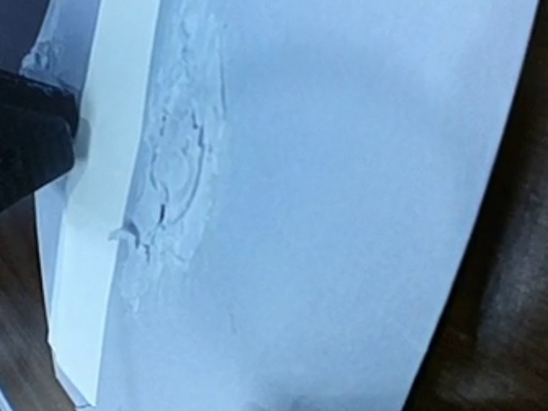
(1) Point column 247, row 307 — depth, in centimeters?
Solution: 10.9cm
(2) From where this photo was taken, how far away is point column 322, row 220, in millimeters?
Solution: 95mm
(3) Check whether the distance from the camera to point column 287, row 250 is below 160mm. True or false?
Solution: true
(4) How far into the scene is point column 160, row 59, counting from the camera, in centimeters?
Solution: 12.3cm
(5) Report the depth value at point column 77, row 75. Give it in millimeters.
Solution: 152mm
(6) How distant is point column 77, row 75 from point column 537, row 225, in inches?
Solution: 5.1in
